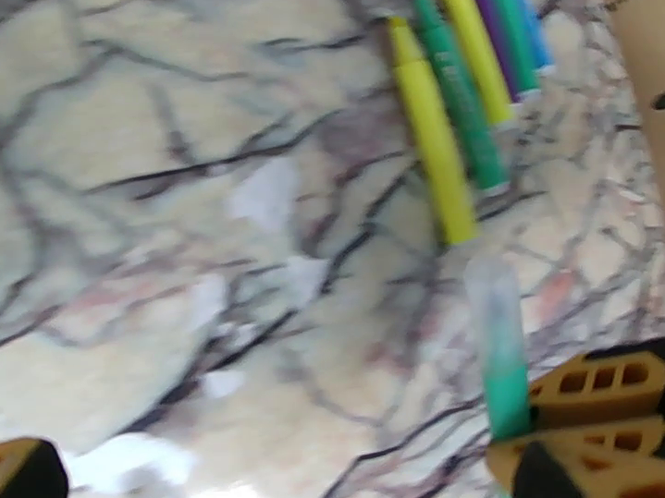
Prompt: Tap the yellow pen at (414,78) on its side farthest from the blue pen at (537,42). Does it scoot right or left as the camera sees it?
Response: Right.

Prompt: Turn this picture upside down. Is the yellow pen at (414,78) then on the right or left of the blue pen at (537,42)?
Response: Right.

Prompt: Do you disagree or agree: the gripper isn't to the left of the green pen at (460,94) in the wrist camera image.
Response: Disagree.

